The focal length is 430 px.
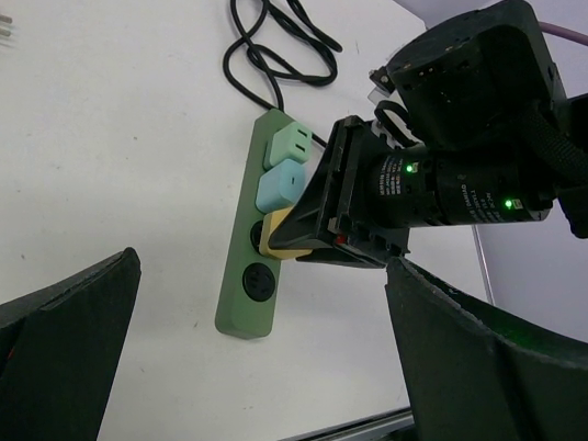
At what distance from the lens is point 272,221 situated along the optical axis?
0.383 meters

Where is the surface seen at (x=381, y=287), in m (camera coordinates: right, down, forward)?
(0.112, 0.087, 0.559)

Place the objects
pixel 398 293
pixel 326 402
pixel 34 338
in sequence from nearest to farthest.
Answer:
pixel 34 338, pixel 398 293, pixel 326 402

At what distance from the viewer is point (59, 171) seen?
0.339 m

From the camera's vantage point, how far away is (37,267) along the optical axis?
1.022 feet

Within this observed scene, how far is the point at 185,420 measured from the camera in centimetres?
35.3

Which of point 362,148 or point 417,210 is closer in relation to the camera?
point 417,210

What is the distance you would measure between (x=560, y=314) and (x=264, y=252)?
1.905ft

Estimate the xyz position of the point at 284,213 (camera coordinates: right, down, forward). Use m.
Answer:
(-0.009, -0.007, 0.383)

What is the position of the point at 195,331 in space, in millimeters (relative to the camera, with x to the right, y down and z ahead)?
(-87, 99, 379)

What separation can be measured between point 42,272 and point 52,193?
63 mm

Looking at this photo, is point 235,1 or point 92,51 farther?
point 235,1

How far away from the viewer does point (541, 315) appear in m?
0.742

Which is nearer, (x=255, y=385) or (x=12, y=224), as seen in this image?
(x=12, y=224)

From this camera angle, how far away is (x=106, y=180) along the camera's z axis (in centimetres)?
36.3

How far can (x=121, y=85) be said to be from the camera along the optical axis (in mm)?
395

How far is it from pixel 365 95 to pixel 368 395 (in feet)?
1.397

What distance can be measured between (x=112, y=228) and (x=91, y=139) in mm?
80

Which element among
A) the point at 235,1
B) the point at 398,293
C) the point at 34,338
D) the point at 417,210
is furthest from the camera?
the point at 235,1

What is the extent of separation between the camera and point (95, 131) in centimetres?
36.8

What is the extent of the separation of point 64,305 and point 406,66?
0.186 metres

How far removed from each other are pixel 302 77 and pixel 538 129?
38.7 centimetres

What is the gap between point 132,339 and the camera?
13.48 inches
